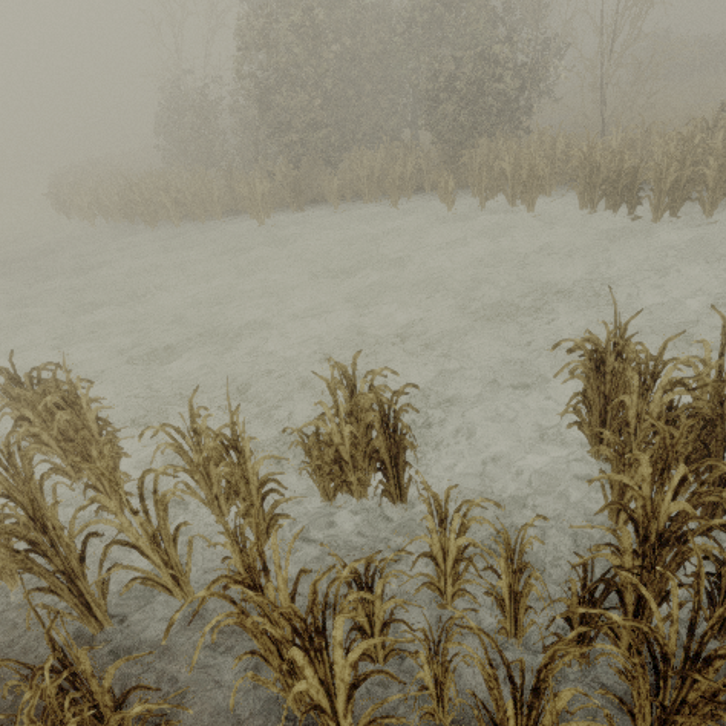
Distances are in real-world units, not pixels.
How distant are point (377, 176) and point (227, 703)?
1808 cm

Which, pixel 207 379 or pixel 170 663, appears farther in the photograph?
pixel 207 379

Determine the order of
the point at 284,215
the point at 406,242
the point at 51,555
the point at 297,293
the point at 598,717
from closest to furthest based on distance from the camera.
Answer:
1. the point at 598,717
2. the point at 51,555
3. the point at 297,293
4. the point at 406,242
5. the point at 284,215

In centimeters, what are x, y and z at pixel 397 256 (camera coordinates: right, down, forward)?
(94, -289, 1375)

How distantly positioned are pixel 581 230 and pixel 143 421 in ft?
37.8

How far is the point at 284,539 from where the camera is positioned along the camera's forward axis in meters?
5.47

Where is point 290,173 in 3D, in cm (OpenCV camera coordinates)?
(-280, -719, 1923)

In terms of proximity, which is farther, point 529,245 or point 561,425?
point 529,245

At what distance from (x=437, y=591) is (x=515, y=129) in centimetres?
2002

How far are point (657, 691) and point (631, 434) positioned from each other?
2.38 m

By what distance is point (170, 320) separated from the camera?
1212 cm

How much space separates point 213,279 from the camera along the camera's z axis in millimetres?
14456

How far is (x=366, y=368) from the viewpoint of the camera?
8.67m

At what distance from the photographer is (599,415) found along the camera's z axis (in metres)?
5.56

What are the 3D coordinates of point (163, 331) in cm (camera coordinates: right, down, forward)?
(-475, -72, 1160)

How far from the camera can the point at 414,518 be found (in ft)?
18.0

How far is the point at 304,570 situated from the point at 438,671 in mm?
1188

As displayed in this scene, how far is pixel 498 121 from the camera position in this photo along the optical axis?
742 inches

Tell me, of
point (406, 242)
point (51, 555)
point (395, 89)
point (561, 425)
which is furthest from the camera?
point (395, 89)

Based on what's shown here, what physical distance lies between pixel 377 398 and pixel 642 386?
2638 millimetres

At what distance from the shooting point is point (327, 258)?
14608 millimetres

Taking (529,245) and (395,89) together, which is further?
(395,89)

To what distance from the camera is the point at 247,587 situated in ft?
10.1
